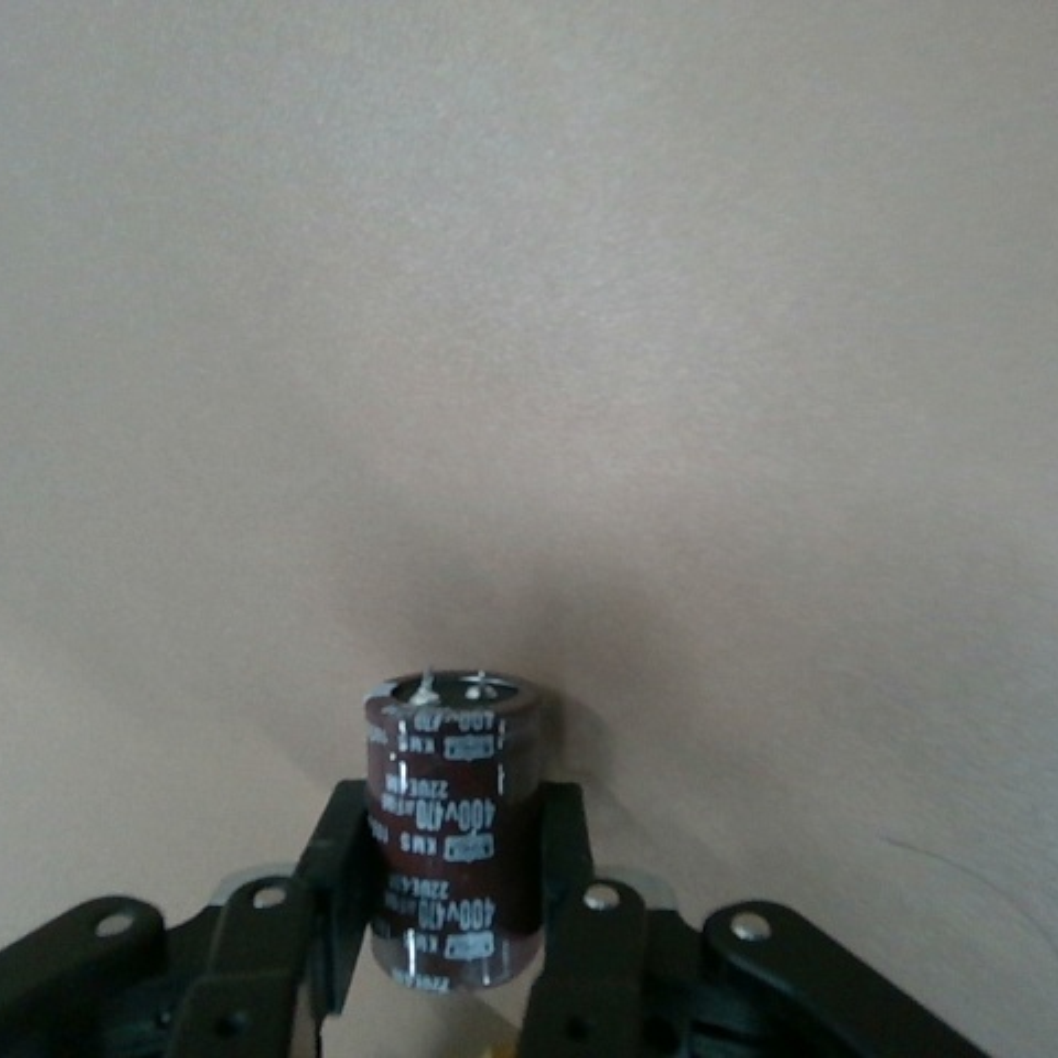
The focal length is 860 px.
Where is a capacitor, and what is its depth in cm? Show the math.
Position in the image: (455, 737)
Edge pixels: (452, 673), (452, 990)
Apparent size = 990 - 673 = 317 px
Physical size ≈ 5.1 cm
Depth = focal length × physical size / apparent size = 860 × 5.1 / 317 = 13.8 cm
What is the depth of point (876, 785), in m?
0.155
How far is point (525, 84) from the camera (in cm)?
15.9
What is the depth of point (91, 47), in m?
0.177
